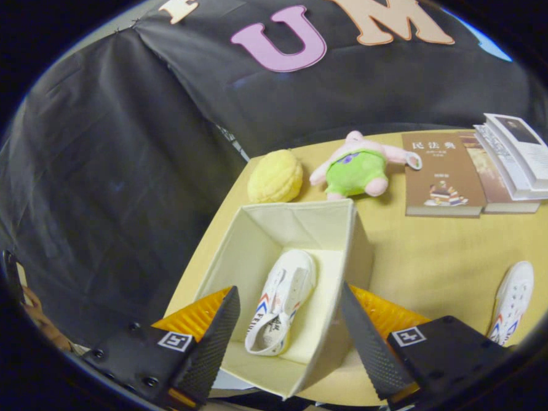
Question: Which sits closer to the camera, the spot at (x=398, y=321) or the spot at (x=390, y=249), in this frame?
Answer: The spot at (x=398, y=321).

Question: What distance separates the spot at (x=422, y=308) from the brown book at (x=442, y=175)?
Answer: 302 mm.

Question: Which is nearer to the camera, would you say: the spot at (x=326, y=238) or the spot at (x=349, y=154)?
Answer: The spot at (x=326, y=238).

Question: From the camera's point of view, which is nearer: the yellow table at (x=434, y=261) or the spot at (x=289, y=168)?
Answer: The yellow table at (x=434, y=261).

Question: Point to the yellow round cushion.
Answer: (x=274, y=176)

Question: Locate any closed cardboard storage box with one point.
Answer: I'd need a view that shows the closed cardboard storage box, and this one doesn't.

